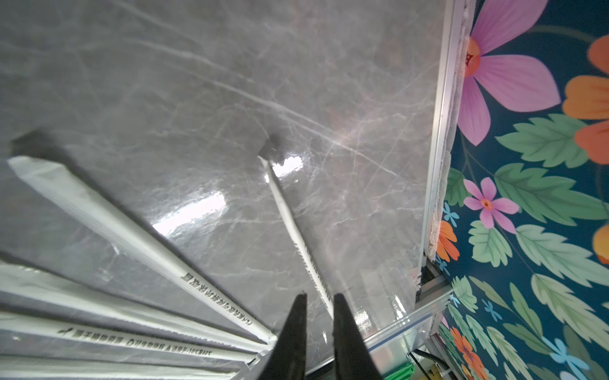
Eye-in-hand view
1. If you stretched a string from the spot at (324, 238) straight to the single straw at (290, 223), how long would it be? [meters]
0.04 m
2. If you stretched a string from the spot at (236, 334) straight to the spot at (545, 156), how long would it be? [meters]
0.29 m
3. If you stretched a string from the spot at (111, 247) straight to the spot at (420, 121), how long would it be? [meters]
0.18 m
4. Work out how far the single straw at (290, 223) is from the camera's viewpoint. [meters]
0.14 m
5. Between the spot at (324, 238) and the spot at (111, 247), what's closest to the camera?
the spot at (111, 247)
